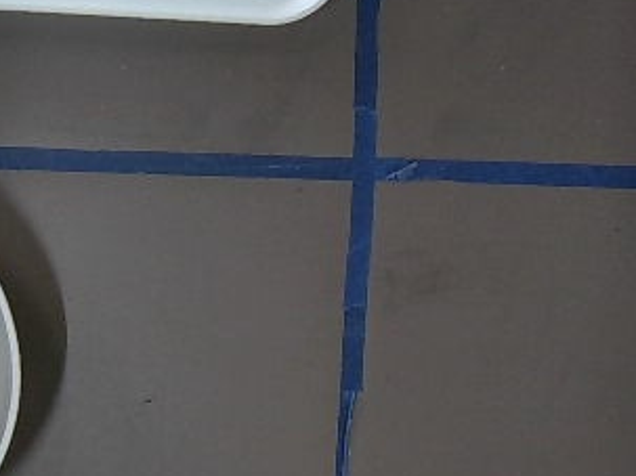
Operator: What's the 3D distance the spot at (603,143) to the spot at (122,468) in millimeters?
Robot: 262
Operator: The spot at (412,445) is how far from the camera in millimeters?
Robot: 446
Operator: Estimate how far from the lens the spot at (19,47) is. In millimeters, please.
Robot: 416
